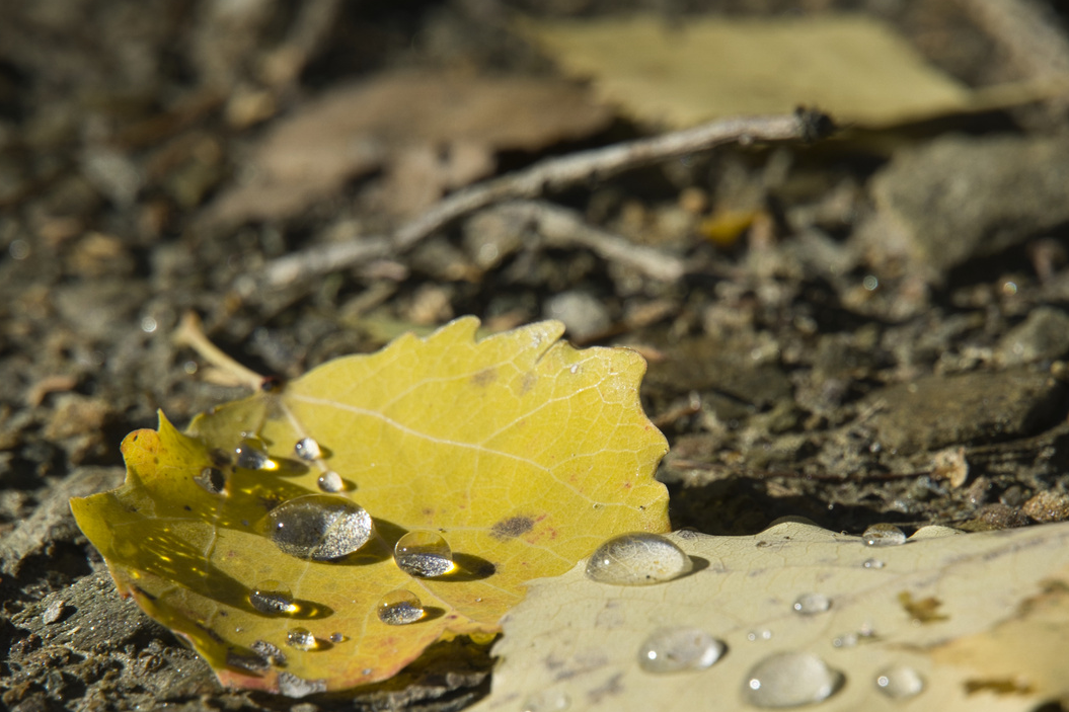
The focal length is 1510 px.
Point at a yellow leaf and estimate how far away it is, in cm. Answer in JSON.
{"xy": [403, 465], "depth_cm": 11.4}
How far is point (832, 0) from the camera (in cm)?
19.1
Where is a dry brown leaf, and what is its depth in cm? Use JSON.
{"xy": [753, 67], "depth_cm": 17.0}
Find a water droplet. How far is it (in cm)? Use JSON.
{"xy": [318, 526], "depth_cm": 11.2}
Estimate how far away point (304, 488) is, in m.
0.114
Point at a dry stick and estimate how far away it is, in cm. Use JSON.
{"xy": [551, 180], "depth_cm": 14.5}
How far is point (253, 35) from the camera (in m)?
0.192
